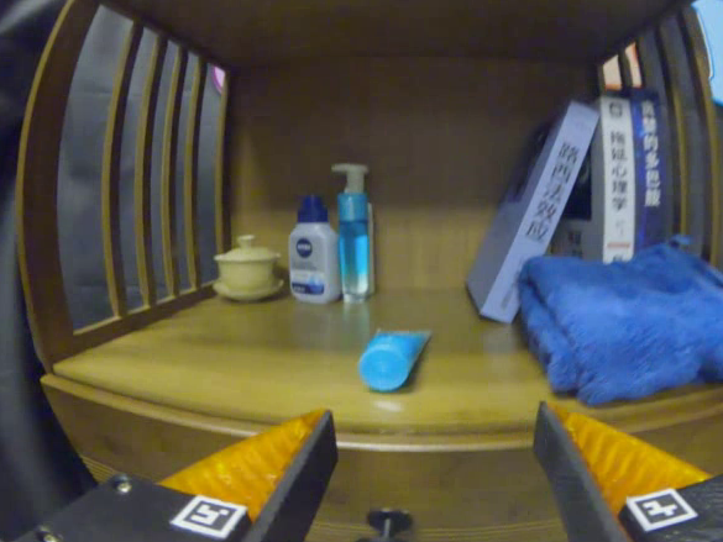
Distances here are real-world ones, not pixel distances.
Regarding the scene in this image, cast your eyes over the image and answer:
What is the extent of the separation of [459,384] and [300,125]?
462 mm

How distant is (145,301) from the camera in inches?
15.59

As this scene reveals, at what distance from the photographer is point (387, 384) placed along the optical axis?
23.7 cm

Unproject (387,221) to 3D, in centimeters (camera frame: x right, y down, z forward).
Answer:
(3.4, -7.7, 54.5)

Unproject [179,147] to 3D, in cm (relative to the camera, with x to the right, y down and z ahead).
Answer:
(-23.2, -16.9, 44.6)

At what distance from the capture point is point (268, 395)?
0.243 metres

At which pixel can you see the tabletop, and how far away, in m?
(231, 363), 0.295 m

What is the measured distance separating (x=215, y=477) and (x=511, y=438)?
0.492 ft

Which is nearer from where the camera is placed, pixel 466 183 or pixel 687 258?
pixel 687 258

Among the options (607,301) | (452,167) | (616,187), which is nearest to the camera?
(607,301)

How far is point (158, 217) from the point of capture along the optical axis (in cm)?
42.7

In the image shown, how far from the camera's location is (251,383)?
0.260 m

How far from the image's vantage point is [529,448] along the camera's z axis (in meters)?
0.174

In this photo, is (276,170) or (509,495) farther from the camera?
(276,170)

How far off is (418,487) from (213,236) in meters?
0.470

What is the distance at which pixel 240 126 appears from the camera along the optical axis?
55.5cm

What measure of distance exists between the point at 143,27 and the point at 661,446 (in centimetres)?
61.2

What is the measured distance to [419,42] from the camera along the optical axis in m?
0.443
